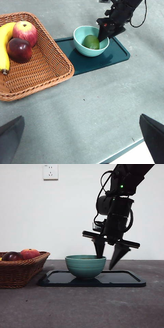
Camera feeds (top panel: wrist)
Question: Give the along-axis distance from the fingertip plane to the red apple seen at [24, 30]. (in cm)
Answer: 34.8 cm.

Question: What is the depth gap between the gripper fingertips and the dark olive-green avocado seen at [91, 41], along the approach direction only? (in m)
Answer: 0.417 m.

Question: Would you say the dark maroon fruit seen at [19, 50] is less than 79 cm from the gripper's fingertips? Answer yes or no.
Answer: Yes.

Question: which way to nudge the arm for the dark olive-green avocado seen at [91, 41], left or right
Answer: Right.

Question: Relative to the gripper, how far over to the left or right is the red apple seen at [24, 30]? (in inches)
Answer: Left by 6.3 in.

